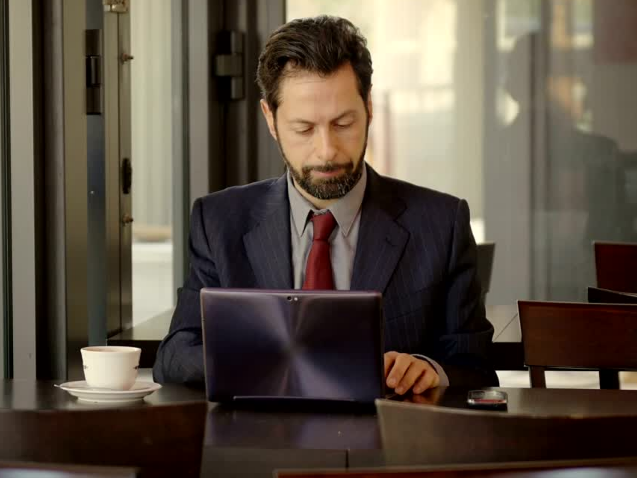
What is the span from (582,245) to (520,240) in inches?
8.7

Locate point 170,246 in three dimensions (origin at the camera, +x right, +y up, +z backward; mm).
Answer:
(-493, -26, -4193)

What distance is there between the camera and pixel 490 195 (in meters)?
4.60

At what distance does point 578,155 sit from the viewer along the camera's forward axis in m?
4.55

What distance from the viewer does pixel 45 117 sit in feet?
9.40

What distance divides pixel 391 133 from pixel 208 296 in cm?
291

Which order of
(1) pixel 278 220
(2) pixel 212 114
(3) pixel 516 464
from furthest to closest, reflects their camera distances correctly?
(2) pixel 212 114, (1) pixel 278 220, (3) pixel 516 464

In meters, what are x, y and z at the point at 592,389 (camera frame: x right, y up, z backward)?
(0.45, -0.25, -2.08)

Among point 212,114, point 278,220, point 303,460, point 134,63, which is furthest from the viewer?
point 212,114

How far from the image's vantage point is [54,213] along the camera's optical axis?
289 cm

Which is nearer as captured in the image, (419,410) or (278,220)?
(419,410)

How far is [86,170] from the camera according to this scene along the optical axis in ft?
9.83

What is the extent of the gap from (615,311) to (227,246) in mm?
774

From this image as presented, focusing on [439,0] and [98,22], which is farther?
[439,0]

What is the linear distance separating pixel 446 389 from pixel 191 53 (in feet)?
8.43

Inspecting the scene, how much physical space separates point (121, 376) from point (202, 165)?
8.13 ft

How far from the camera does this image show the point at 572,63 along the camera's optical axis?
4.52 metres

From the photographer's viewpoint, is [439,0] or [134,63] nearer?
[134,63]

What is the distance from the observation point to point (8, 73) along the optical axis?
9.09 feet

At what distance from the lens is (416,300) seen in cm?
244

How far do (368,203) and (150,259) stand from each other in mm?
1547

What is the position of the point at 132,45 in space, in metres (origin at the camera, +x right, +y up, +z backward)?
(-0.54, 0.56, -3.64)

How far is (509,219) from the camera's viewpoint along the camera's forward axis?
4587mm
